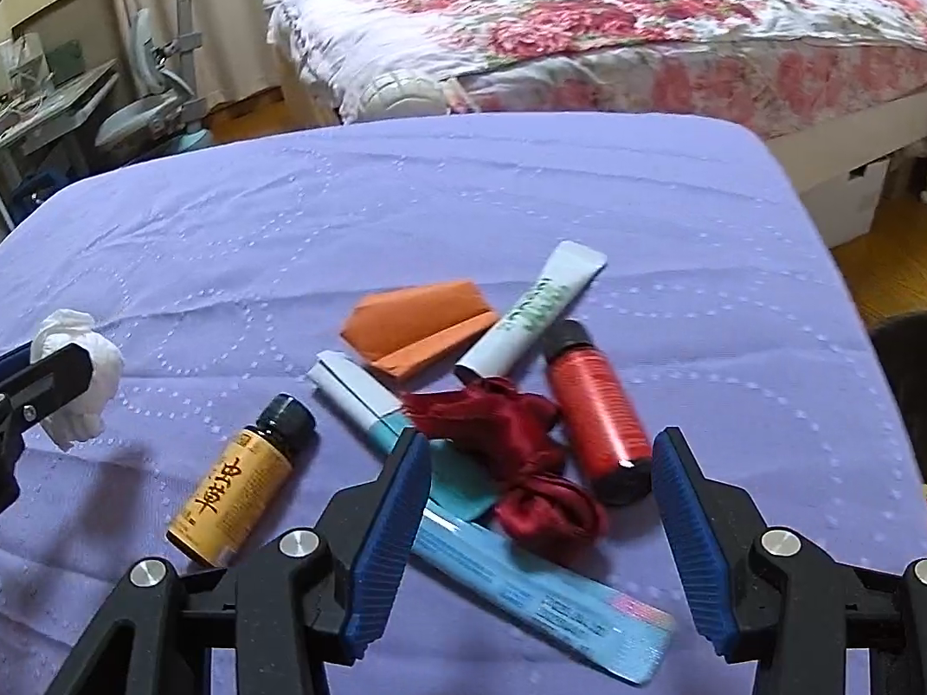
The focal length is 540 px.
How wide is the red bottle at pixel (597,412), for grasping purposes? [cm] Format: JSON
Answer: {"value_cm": 2.2}
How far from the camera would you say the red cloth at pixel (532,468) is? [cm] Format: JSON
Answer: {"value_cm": 14.7}
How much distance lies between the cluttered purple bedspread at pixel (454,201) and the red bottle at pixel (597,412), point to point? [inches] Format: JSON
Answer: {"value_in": 7.0}
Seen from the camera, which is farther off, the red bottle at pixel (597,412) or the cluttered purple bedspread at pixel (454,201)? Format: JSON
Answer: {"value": "cluttered purple bedspread"}
